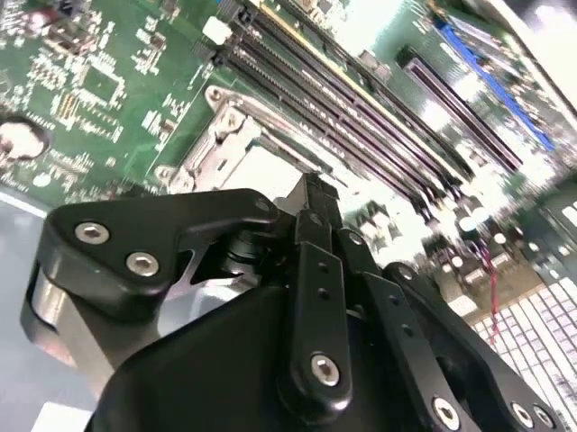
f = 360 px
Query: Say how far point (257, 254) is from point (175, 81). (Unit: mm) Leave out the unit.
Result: 101
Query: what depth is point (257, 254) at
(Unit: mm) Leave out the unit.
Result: 112
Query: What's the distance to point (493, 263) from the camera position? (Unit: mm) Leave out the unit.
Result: 224
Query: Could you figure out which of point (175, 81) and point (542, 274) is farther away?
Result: point (542, 274)
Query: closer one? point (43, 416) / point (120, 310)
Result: point (120, 310)
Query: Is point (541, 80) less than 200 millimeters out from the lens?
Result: Yes.
